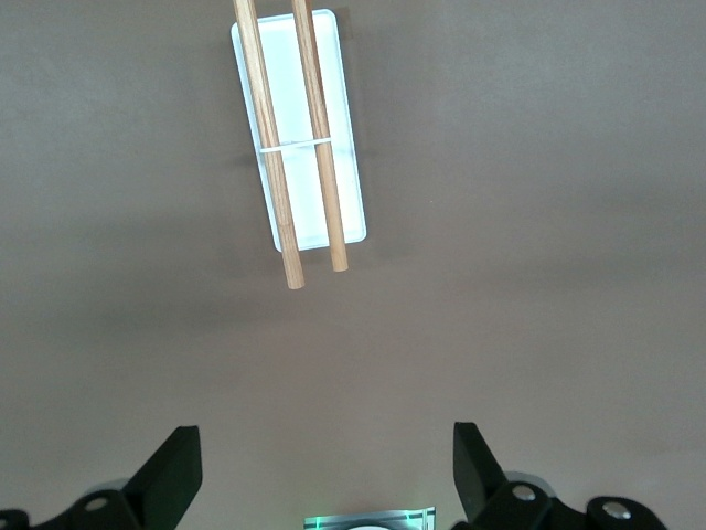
<question>depth check: the spot at column 436, row 357 beyond the spot at column 566, row 136? Return a boolean.</question>
<answer>True</answer>
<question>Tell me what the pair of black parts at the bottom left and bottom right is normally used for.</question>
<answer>They are normally used for grasping and holding objects.</answer>
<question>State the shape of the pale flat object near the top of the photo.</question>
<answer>It is a long rectangle with rounded corners.</answer>
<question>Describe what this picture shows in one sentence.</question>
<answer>Two wooden rods lie over a pale, tray-like object on a grey-brown surface, with two black gripper fingers and part of a teal-edged object at the bottom.</answer>
<question>Which object lies further away from the lens, the spot at column 367, row 495 or the point at column 284, row 99?</question>
<answer>spot at column 367, row 495</answer>
<question>Estimate depth: the spot at column 560, row 178. Measure in centimeters.</question>
<answer>49.1</answer>
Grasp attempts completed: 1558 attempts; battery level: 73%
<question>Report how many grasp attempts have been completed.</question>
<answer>1558 grasp attempts have been completed.</answer>
<question>Range to the spot at column 261, row 437? Measure in centimeters.</question>
<answer>57.4</answer>
